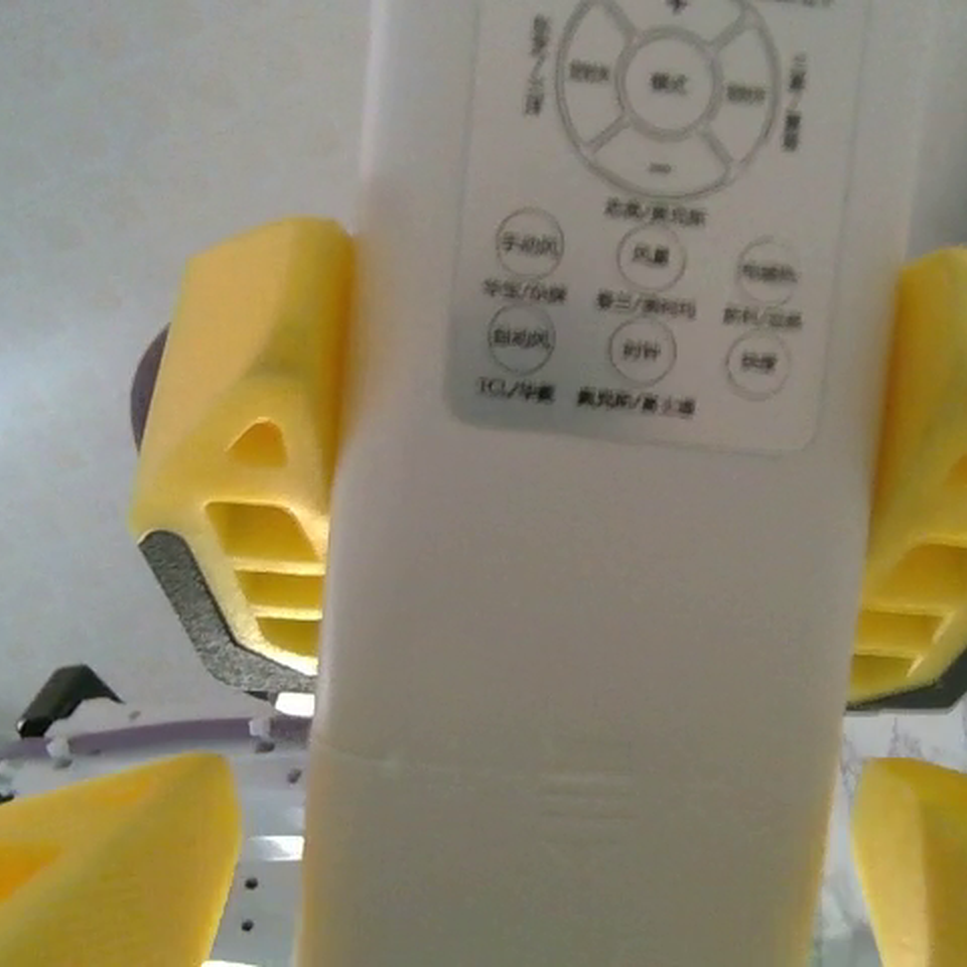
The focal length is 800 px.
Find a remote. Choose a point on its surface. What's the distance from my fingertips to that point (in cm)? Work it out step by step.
Where the fingertips would meet: at (544, 796), depth ≈ 9.3 cm
Remote: at (635, 206), depth ≈ 6.6 cm
Forward = object depth − fingertip depth = 6.6 − 9.3 = -2.7 cm
Right of the fingertips ≈ 0.7 cm
Down from the fingertips ≈ -6.0 cm
Straight-line distance = √(forward² + right² + down²) = √((-2.7)² + 0.7² + (-6.0)²) = 6.6 cm
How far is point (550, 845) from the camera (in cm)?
7.0
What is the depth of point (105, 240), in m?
0.506
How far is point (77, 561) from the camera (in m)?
0.623
